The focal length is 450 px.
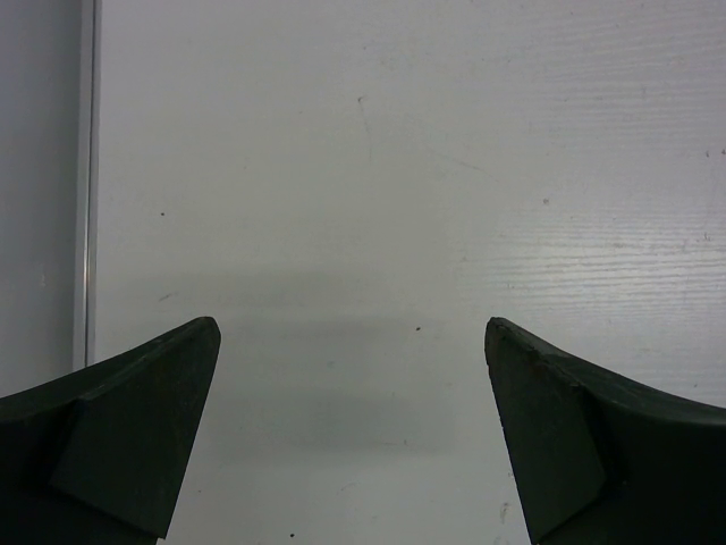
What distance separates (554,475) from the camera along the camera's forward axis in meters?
0.10

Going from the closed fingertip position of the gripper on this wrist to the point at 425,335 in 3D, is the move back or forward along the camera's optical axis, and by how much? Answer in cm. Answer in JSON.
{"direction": "forward", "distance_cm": 10.4}

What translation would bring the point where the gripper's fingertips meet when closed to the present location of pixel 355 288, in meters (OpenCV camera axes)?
(0.000, -0.010, 0.112)

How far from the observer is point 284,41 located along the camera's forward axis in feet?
0.91

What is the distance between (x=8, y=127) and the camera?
31.9cm

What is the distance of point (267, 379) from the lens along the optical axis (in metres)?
0.27

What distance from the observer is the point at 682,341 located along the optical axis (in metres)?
0.23

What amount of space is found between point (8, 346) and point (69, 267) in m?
0.08

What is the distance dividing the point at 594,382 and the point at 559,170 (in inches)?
7.35

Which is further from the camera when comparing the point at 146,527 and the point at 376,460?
the point at 376,460

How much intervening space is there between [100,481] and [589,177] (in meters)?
0.25

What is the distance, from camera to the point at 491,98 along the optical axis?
0.25 metres

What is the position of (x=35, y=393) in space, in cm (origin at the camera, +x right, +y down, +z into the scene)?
(-6.5, 2.3, 8.6)

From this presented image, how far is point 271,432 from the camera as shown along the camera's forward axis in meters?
0.27

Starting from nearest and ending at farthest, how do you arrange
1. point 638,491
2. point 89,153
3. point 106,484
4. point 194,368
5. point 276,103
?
point 638,491 < point 106,484 < point 194,368 < point 276,103 < point 89,153

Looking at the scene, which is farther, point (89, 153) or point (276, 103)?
point (89, 153)

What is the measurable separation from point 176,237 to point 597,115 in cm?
26.0

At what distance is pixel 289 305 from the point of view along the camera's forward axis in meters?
0.27

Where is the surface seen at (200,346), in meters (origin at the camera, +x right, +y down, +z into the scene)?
(-0.051, 0.021, 0.136)

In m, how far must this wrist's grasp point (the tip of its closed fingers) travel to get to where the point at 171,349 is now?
0.06

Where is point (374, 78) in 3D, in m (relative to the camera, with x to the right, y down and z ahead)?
(0.005, -0.120, 0.265)

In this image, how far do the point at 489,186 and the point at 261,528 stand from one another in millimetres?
243

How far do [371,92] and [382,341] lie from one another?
148 mm

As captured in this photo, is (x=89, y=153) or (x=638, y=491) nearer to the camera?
(x=638, y=491)

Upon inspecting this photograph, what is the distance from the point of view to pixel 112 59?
0.971 feet

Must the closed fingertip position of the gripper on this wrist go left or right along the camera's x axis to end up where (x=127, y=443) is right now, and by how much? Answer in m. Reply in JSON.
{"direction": "left", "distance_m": 0.046}

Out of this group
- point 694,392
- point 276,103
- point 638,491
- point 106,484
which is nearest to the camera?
point 638,491
